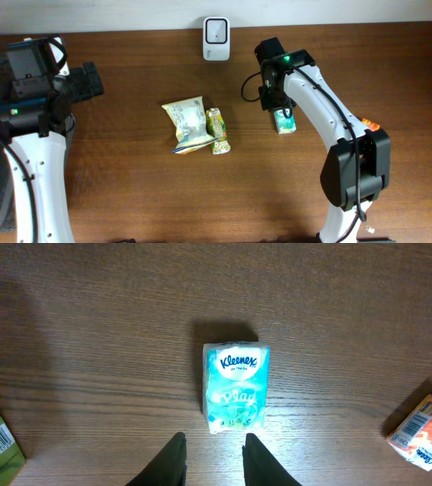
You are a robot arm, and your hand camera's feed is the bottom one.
How far are the gripper fingertips from the teal Kleenex tissue pack located at (236, 386)?
Answer:
The fingertips are 0.087 metres from the teal Kleenex tissue pack located at (236, 386).
Relative to my gripper, is the orange packet located at (413, 432) on the left or the right?
Answer:
Right, as far as I can tell.
How far should I advance the hand so its fingertips are level with the orange packet located at (413, 432)?
Answer:
Estimated 0.120 metres.
